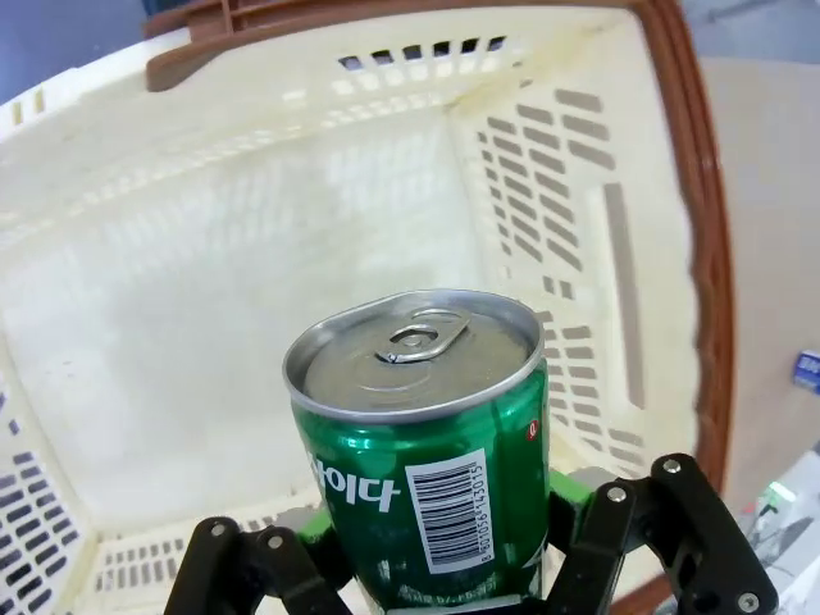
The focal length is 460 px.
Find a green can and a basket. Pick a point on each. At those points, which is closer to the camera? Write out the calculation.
Green can: pixel (419, 402), depth ≈ 8.4 cm
Basket: pixel (516, 150), depth ≈ 23.0 cm
Compare the depths: 8.4 < 23.0
Closer to the camera: green can
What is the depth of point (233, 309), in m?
0.286
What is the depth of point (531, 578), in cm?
10.3
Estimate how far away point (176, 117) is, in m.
0.135
